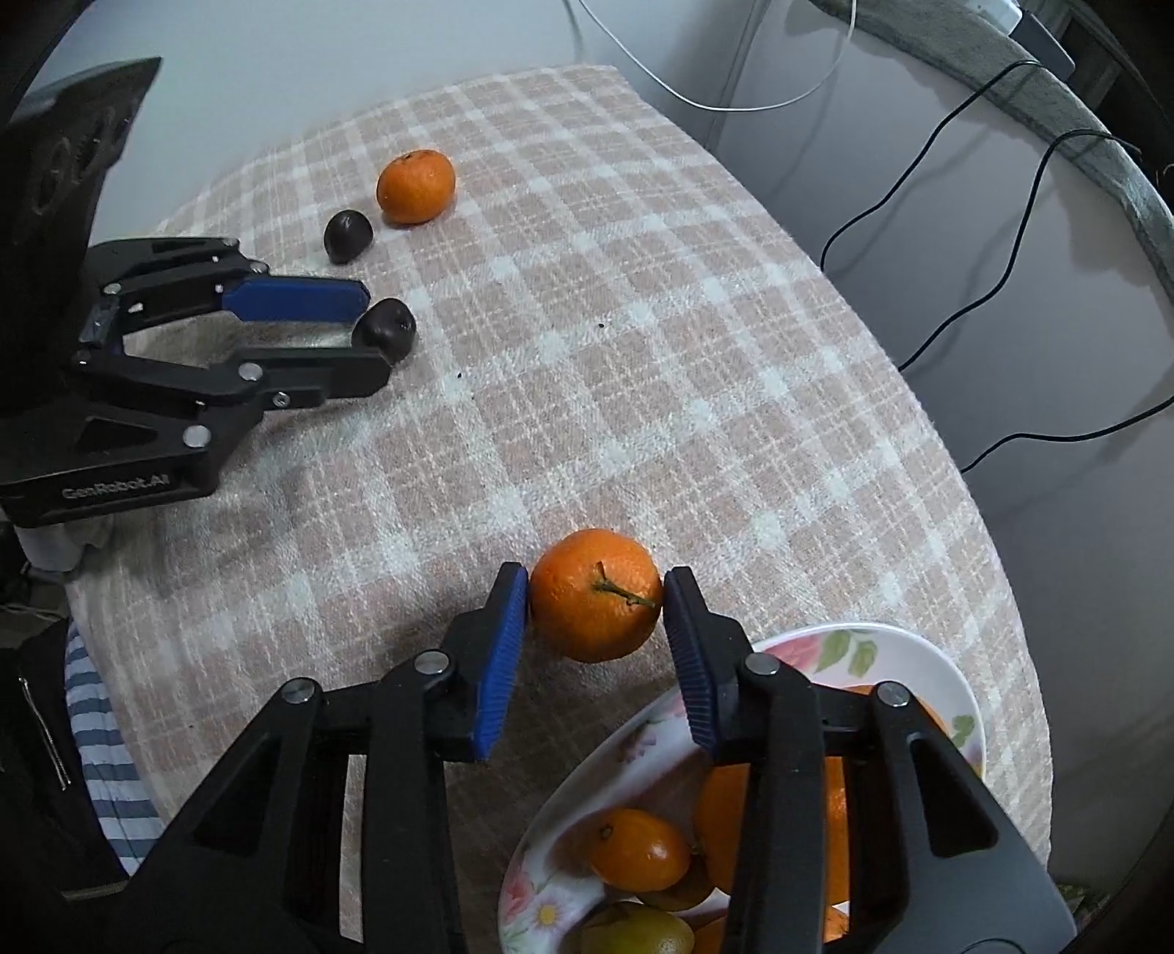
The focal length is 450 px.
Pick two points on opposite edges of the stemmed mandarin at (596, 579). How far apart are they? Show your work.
Actual size: about 3.6 cm
Edge pixels: (596, 528), (596, 663)
Size in the image = 663 - 528 = 135 px
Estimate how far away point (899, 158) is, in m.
0.241
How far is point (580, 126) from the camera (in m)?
0.224
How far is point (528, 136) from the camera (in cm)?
21.6
